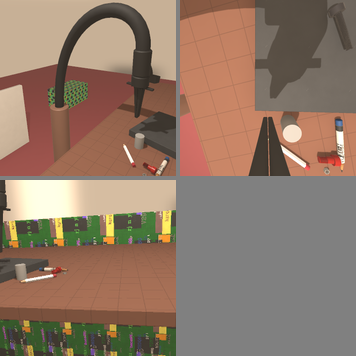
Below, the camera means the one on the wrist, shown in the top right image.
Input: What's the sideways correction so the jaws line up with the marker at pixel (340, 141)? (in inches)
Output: right 5.3
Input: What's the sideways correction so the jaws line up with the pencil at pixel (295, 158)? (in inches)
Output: right 2.2
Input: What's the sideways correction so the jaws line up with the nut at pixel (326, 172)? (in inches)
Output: right 4.7
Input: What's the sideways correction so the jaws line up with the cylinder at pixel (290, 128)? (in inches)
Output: right 1.4
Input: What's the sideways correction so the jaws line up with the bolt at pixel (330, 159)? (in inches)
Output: right 4.6
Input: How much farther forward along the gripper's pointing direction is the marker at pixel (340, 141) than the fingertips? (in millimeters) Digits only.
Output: 62
